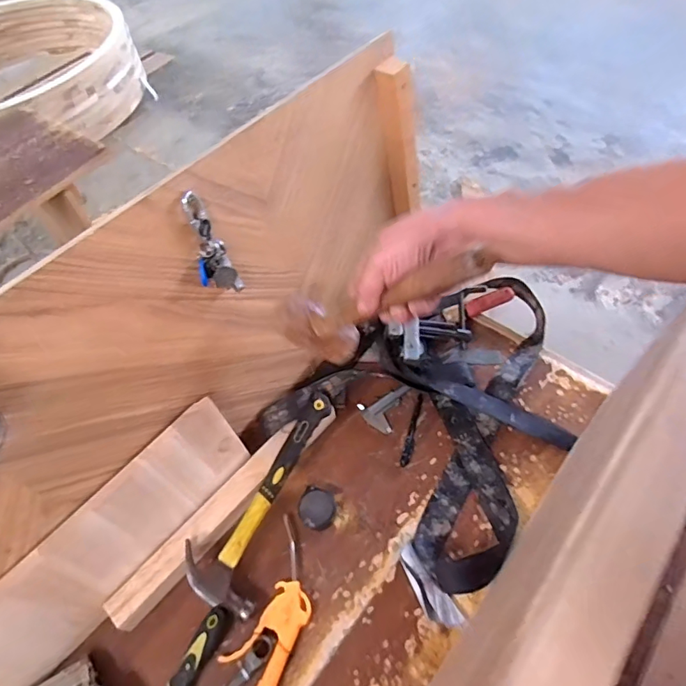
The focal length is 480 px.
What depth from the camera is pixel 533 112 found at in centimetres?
239.7

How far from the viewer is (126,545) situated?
0.643m

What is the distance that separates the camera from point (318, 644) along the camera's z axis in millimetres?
642

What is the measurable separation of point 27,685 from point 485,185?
2.304 meters

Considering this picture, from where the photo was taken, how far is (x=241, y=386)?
0.738 metres

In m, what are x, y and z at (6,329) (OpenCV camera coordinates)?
(-0.295, -0.012, 0.421)

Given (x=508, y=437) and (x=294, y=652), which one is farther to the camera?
(x=508, y=437)

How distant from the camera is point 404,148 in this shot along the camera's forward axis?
28.22 inches

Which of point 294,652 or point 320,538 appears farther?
point 320,538

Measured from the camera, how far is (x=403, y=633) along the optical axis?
2.109 feet

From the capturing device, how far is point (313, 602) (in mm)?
671

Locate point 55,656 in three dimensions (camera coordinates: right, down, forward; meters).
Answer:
(-0.373, 0.408, 0.631)

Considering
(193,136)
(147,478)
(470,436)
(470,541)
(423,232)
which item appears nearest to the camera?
(423,232)

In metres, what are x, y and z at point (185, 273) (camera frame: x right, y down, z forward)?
(-0.179, -0.080, 0.543)

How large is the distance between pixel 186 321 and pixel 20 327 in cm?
18.0

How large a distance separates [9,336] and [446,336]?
66.3cm

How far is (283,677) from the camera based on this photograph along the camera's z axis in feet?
2.033

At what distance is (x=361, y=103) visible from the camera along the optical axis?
61.7cm

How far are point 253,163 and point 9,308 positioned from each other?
0.285m

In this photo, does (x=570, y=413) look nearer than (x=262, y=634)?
No

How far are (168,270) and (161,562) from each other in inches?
16.83

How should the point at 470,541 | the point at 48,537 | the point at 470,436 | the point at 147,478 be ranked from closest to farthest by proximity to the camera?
1. the point at 48,537
2. the point at 147,478
3. the point at 470,541
4. the point at 470,436

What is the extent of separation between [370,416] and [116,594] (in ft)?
1.463
